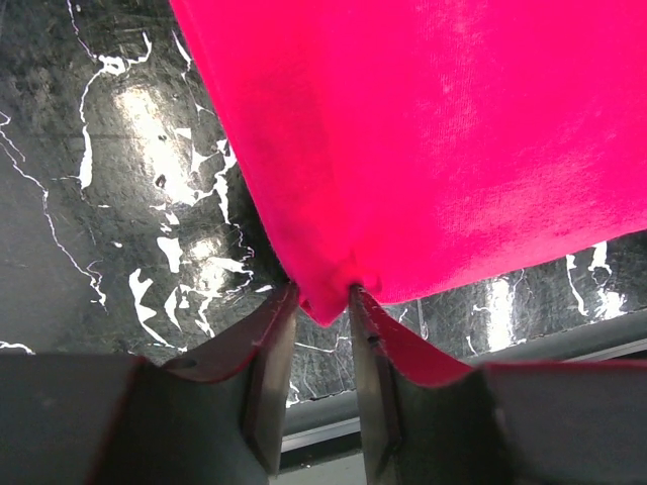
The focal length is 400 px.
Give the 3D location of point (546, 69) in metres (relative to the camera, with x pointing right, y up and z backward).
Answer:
(0.067, 0.054, -0.118)

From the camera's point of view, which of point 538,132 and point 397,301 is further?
point 397,301

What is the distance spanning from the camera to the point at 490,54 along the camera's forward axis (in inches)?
4.45

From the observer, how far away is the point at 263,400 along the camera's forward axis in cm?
8.4

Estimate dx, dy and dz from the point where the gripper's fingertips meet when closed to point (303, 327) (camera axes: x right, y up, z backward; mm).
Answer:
(-7, -14, -11)

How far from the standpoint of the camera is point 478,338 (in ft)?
0.58

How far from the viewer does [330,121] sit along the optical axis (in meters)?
0.12

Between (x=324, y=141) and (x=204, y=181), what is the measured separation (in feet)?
0.14

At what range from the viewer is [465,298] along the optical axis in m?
0.17

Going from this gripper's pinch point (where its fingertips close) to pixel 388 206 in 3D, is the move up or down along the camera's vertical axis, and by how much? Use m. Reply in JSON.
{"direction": "up", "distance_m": 0.033}

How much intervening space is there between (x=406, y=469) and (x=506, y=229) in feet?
0.33

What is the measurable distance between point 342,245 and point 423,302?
0.05 metres

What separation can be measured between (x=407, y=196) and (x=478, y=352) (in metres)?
0.09

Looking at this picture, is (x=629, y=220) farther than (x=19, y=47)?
Yes

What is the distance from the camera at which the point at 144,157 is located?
12.3 cm

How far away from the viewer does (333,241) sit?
13.7 cm

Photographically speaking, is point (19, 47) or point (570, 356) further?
point (570, 356)

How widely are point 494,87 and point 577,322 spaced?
12.2cm

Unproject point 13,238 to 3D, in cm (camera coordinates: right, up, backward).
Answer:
(-10.3, 0.2, -12.8)

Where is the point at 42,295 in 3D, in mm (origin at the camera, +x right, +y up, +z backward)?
(-100, -18, -139)

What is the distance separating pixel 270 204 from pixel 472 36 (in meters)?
0.08

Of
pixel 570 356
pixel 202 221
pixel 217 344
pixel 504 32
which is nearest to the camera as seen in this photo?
pixel 217 344

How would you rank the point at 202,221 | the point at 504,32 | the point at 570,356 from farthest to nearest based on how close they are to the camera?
the point at 570,356
the point at 202,221
the point at 504,32

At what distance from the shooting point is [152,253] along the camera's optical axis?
13.7 cm

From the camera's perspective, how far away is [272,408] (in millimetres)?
97

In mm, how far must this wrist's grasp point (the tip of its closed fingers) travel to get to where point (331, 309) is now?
7

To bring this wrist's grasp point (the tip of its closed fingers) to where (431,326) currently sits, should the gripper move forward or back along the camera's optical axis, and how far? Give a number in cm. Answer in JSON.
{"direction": "forward", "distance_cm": 2.0}
